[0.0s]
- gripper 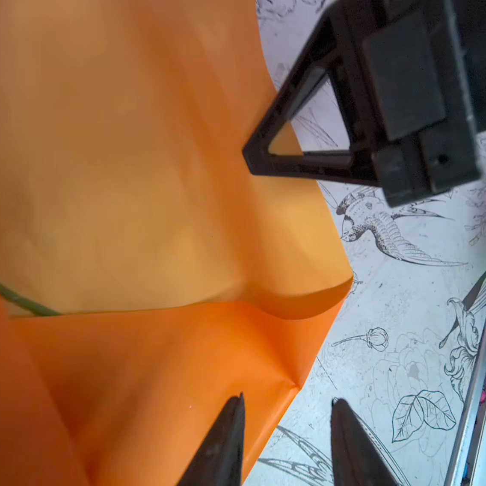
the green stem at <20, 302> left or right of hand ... left
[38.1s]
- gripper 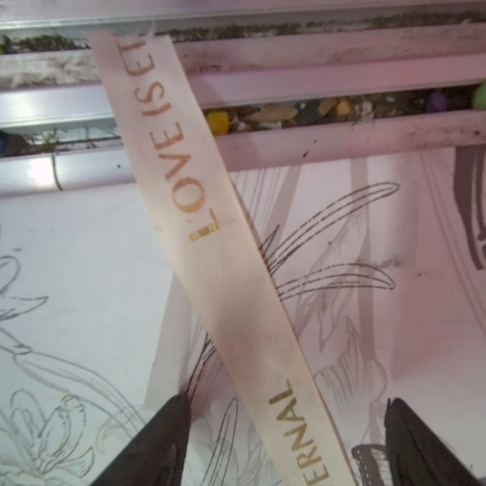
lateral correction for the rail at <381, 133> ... right
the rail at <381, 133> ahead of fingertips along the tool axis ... 3.4 cm
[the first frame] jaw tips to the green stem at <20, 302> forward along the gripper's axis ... 9.2 cm
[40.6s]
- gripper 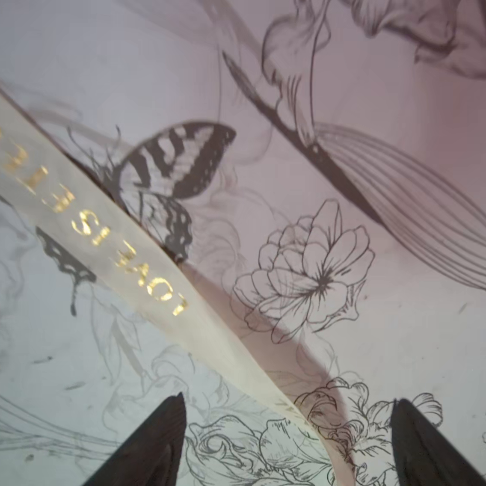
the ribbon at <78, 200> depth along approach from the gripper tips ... 3.8 cm
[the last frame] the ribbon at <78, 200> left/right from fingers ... left by 7.2 cm
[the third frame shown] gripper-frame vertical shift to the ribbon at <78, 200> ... up by 5.7 cm
